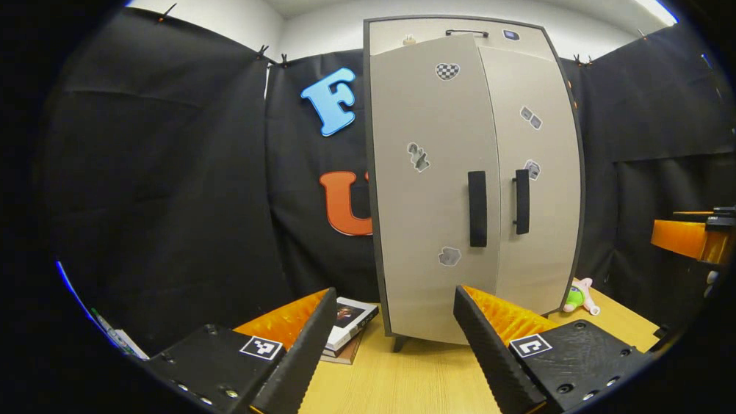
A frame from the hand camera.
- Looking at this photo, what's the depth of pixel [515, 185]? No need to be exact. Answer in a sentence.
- It's about 37 cm away.
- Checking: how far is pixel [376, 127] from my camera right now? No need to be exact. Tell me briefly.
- Maybe 44 cm.
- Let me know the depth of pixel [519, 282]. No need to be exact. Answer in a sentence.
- The depth is 42 cm.
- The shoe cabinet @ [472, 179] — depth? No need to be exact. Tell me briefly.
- Close to 36 cm.
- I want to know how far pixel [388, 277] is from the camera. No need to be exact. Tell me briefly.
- 49 cm, roughly.
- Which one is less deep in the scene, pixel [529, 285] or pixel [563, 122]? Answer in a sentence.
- That's pixel [563, 122].
